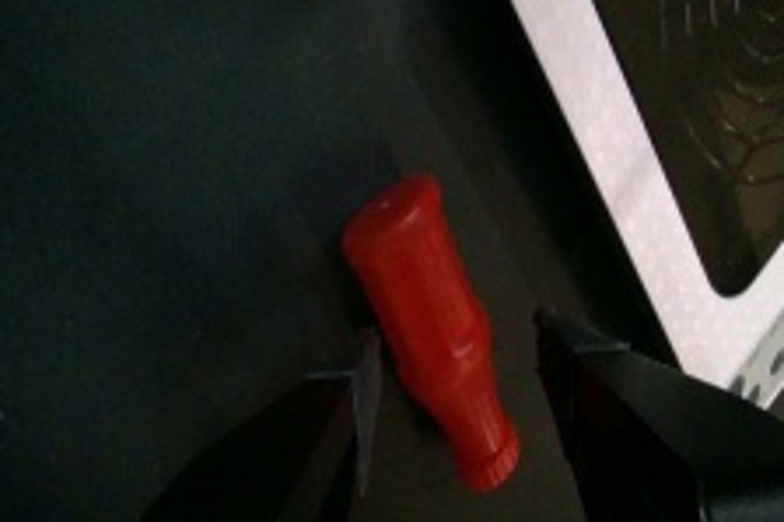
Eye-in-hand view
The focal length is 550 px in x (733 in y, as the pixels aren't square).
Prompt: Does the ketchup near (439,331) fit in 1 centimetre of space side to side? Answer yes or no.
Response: No

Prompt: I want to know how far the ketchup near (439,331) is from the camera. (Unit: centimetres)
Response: The camera is 14.2 centimetres from the ketchup near (439,331).

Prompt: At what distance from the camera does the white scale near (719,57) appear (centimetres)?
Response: I'd estimate 15.6 centimetres.

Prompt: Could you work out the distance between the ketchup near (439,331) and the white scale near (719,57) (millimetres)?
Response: The distance is about 99 millimetres.

